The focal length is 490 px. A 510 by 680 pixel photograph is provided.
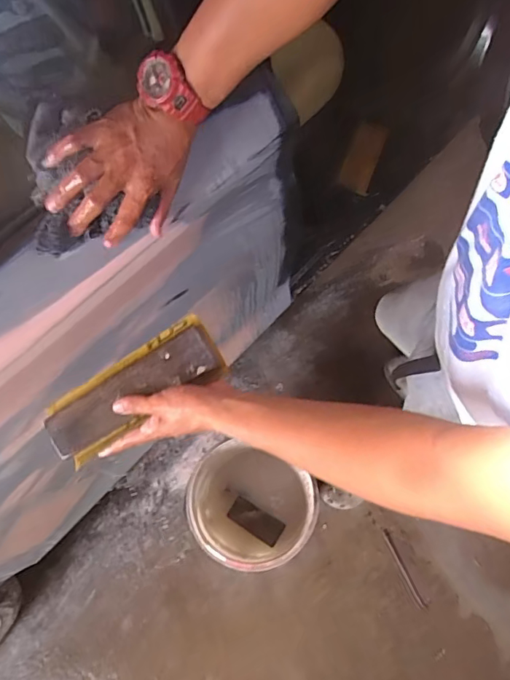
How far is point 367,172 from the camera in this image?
1.419 m

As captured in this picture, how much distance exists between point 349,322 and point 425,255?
36.4 centimetres

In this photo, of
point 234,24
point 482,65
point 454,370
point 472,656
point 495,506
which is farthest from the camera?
point 482,65

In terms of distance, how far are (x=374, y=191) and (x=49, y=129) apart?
111.3cm

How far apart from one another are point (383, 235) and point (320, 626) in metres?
1.191

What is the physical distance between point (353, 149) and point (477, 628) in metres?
1.330

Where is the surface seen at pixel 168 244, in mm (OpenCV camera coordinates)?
(-111, -122, 630)

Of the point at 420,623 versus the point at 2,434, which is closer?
the point at 2,434

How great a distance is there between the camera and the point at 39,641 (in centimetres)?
130.5

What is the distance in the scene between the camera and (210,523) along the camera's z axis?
1.252 meters

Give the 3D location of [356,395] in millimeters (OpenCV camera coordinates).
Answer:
(328, 180, 1585)

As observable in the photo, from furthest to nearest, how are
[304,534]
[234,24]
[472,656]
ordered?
[472,656]
[304,534]
[234,24]

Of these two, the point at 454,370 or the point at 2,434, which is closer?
the point at 454,370

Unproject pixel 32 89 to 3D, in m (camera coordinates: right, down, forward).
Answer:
(-0.345, -0.389, 0.762)

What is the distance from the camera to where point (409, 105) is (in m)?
1.401

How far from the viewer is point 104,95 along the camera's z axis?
825 mm

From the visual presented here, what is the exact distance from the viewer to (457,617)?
4.275ft

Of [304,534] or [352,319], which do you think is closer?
[304,534]

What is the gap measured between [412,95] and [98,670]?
1785mm

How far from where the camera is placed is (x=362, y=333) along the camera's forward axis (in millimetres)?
1554

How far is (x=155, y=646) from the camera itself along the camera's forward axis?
1.309 m

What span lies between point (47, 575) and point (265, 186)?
1221mm

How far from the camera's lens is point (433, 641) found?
4.228 feet
